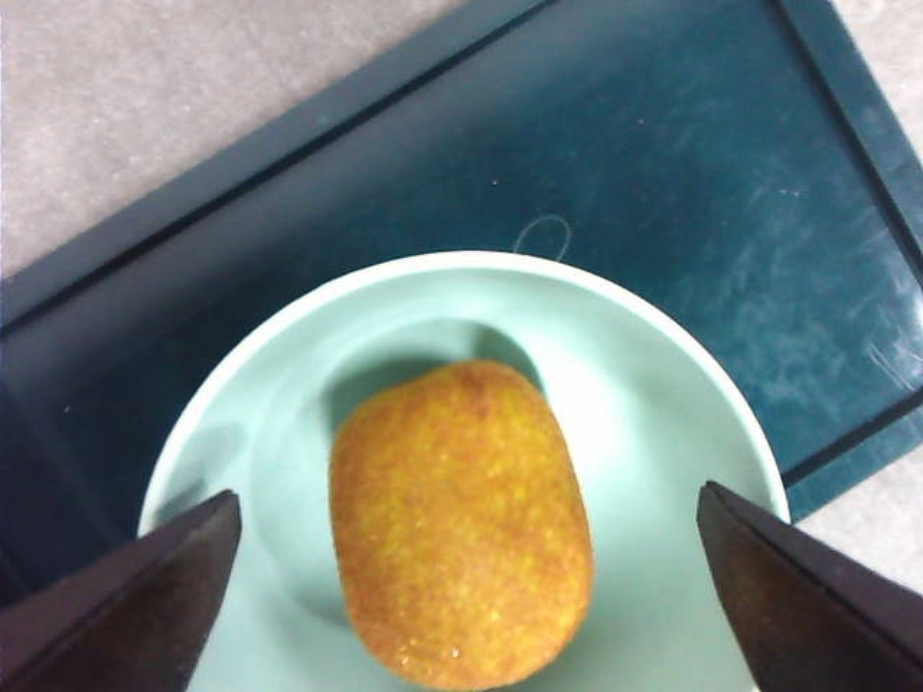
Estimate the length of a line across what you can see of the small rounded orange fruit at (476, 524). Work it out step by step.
Actual span ~ 5.4 cm
Edge pixels: (338, 555), (581, 501)
Span in the image = sqrt((581 - 338)**2 + (555 - 501)**2) = 249 px
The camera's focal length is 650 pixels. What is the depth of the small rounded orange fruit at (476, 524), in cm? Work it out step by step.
Depth = focal length * actual span / span in the image = 650 * 5.4 / 249 = 14.1 cm
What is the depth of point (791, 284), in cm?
17.7
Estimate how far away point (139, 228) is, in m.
0.170
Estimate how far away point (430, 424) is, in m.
0.137
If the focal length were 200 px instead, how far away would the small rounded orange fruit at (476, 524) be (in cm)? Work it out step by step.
Depth = focal length * actual span / span in the image = 200 * 5.4 / 249 = 4.3 cm
